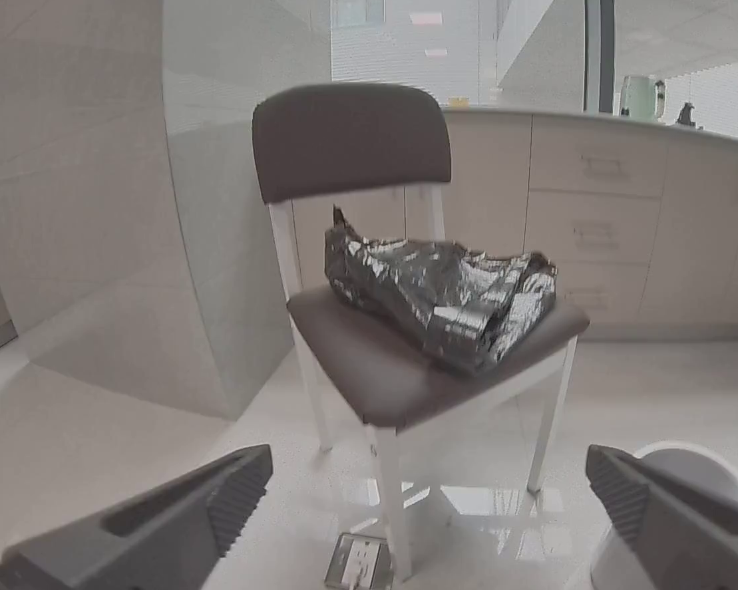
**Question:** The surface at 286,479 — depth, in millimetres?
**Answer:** 742 mm

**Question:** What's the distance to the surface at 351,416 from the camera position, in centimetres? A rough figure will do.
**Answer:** 93 cm

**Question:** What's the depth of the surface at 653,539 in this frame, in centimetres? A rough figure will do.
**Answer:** 5 cm

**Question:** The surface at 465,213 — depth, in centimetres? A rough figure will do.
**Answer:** 100 cm

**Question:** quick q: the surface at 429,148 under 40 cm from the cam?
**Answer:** No

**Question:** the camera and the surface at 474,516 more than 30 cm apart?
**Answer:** Yes

